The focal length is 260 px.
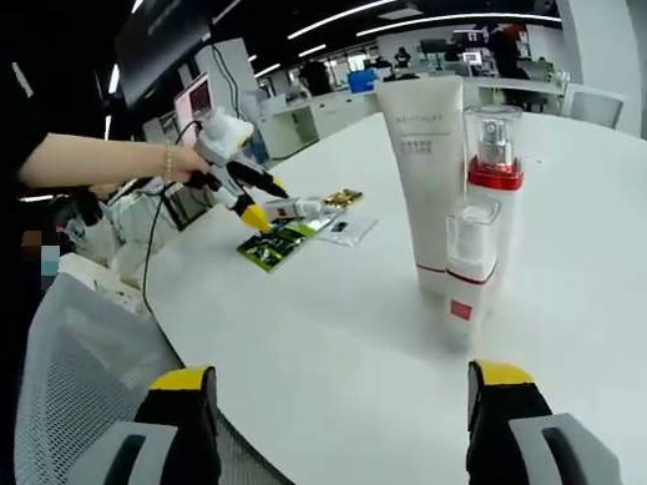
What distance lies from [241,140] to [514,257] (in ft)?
1.300

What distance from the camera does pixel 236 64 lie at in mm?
3570

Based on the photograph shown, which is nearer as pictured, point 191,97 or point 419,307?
point 419,307

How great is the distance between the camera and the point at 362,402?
173 millimetres

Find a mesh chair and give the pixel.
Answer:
(72, 389)

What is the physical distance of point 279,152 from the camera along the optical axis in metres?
3.671

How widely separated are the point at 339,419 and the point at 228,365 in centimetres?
13.1

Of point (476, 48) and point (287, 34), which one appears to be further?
point (287, 34)

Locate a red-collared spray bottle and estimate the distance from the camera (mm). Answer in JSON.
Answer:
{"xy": [483, 235], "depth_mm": 120}

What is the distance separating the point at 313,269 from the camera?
0.326 metres

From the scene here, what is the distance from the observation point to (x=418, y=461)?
0.121 m

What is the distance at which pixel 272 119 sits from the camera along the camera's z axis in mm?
3429

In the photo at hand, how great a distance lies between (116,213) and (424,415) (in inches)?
80.27

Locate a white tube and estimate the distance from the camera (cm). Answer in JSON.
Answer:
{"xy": [426, 177], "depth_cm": 17.2}

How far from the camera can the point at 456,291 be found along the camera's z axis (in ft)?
0.483

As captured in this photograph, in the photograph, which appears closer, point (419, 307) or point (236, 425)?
point (236, 425)

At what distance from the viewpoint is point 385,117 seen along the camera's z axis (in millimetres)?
169

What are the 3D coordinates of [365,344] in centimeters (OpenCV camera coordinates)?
(3.6, 8.9, 21.6)

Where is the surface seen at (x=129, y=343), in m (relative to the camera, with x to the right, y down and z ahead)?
(-0.251, 0.123, 0.251)

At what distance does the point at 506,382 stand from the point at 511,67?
4029 mm
